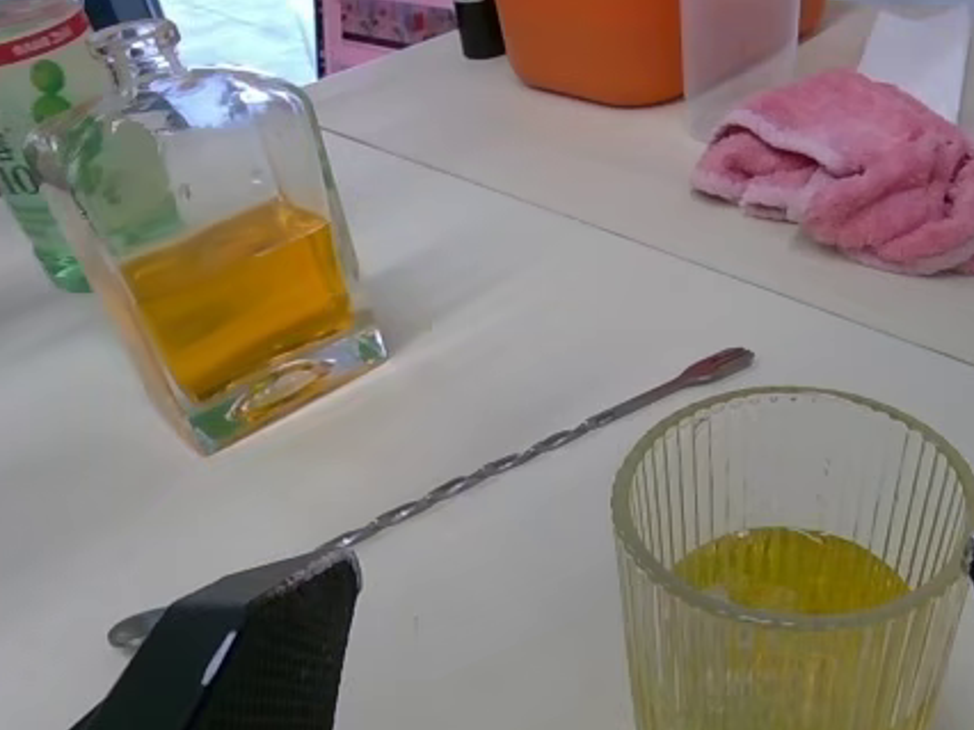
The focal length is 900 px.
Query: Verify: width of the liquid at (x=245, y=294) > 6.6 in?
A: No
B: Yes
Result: A
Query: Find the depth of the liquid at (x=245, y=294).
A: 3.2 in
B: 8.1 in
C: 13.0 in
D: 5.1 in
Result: C
